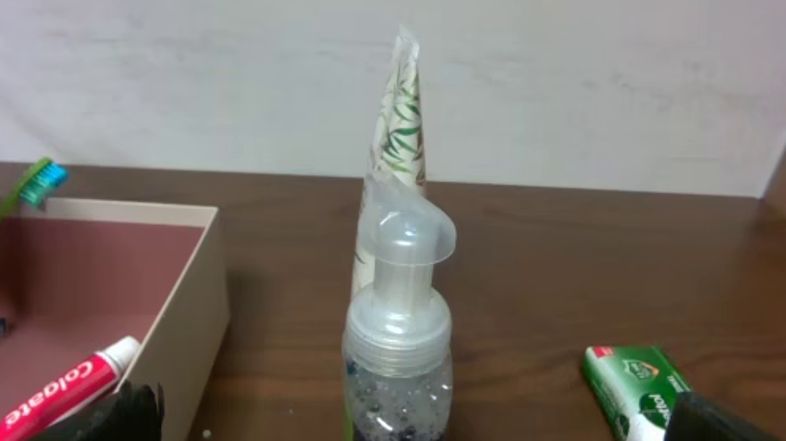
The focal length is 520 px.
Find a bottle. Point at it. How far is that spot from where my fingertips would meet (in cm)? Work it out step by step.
Where the fingertips would meet: pixel (410, 431), depth ~ 9.5 cm
Bottle: pixel (396, 340), depth ~ 18.4 cm
Ahead = object depth - fingertip depth = 18.4 - 9.5 = 8.9 cm
Right of the fingertips ~ -0.5 cm
Down from the fingertips ~ 0.0 cm
Distance = sqrt(ahead**2 + right**2 + down**2) = sqrt(8.9**2 + (-0.5)**2 + 0.0**2) = 8.9 cm
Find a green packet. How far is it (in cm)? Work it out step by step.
Position in the image: (634, 380)
Edge pixels: (609, 421), (685, 383)
Span in pixels = sqrt((685 - 609)**2 + (421 - 383)**2) = 85 px
Real span ~ 5.4 cm
Distance = focal length * real span / span in pixels = 520 * 5.4 / 85 = 33.0 cm
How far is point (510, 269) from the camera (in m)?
0.47
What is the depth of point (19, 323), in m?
0.35
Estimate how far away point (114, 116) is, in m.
0.55
